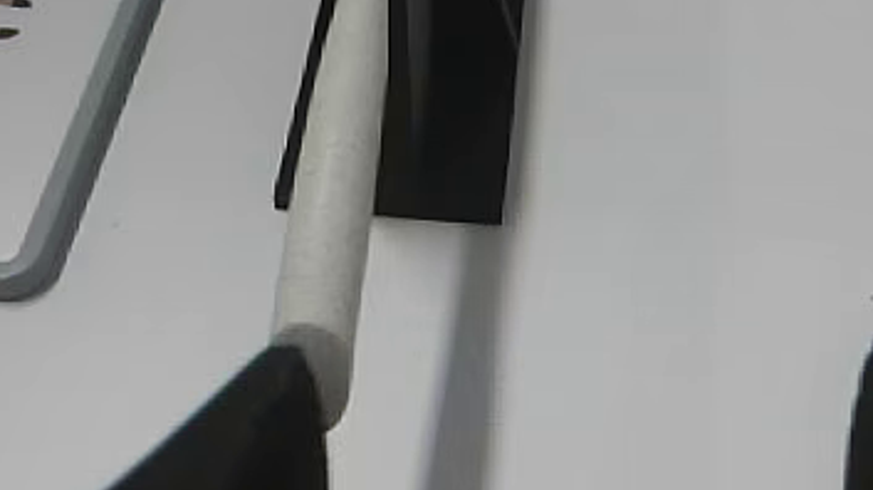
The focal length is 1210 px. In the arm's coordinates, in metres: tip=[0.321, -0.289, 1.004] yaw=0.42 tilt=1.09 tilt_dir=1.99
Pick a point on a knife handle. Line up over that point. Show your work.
Knife handle: at (337, 171)
Where the gripper would land: below the picture
Offset right in the picture ≈ -0.055 m
Offset up in the picture ≈ 0.117 m
Picture right, in the arm's axes = (cos(yaw), sin(yaw)) = (cos(0.42), sin(0.42)) = (0.913, 0.408)
Picture up, in the arm's axes = (-sin(yaw), cos(yaw)) = (-0.408, 0.913)
Move = offset right · picture right + offset up · picture up = -0.055 · (0.913, 0.408) + 0.117 · (-0.408, 0.913) = (-0.098, 0.084) m
Target = tip + move = (0.321, -0.289) + (-0.098, 0.084) = (0.223, -0.205) m
Distance to move = √((-0.098)² + 0.084²) = 0.129 m
Already lined up (within 0.02 m)? 0.129 ≥ 0.02, so no
